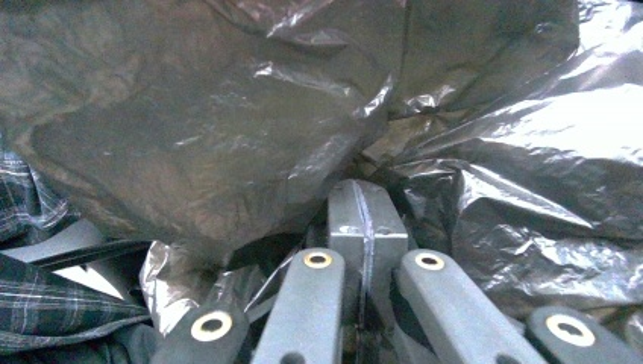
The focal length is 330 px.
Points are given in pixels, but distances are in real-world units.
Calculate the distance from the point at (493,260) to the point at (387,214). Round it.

0.05 m

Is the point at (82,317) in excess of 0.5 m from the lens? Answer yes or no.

no

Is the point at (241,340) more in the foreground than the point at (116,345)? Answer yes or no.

yes

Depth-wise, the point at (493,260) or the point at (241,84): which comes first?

the point at (241,84)

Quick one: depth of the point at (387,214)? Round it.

0.09 m

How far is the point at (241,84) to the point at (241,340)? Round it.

0.06 m

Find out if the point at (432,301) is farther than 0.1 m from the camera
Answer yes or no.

no

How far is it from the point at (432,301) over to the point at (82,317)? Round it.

0.43 m

